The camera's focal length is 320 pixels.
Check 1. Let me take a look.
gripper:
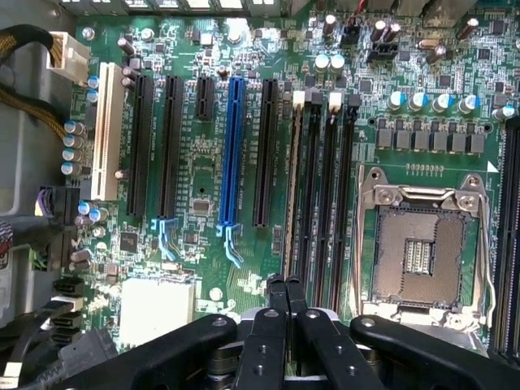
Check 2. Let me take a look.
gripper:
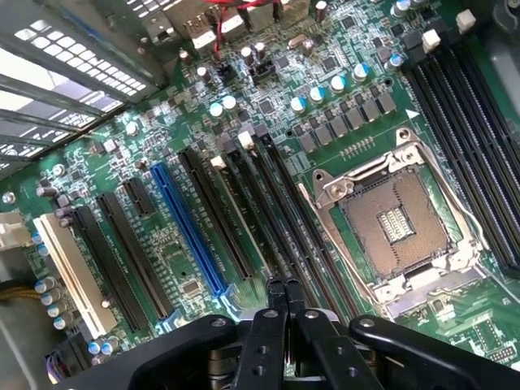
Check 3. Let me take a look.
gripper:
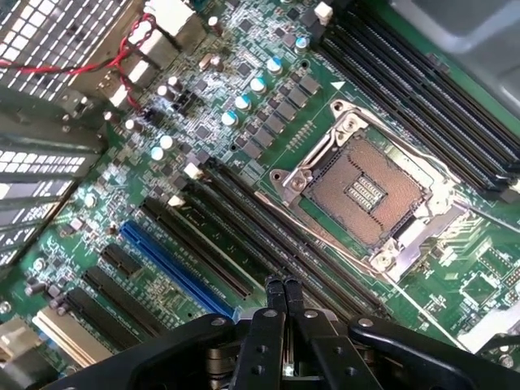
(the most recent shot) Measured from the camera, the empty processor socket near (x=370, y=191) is 20 centimetres away.
